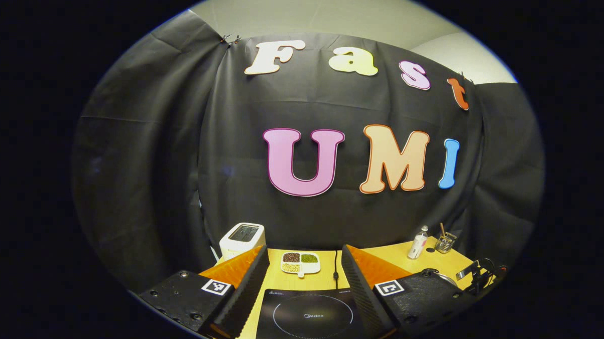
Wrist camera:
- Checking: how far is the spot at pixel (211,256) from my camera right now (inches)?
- 26.3 inches
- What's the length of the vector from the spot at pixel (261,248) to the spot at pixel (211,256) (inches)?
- 33.7 inches
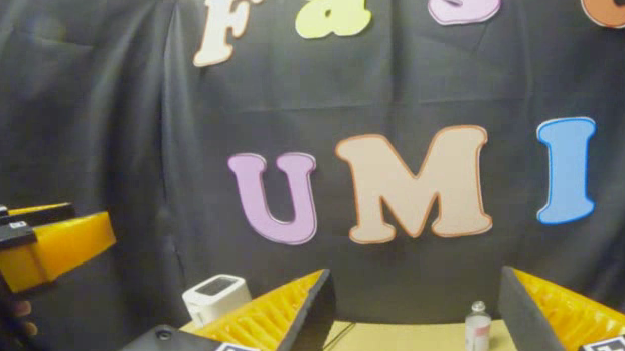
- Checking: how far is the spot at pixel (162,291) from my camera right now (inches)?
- 41.9 inches
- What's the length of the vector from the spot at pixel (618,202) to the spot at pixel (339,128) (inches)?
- 29.7 inches
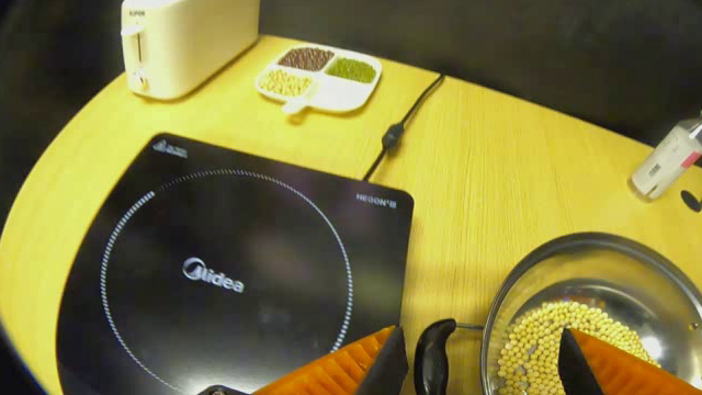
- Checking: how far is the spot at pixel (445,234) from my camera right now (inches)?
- 13.1 inches
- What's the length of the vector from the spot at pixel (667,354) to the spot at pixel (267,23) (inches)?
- 30.2 inches
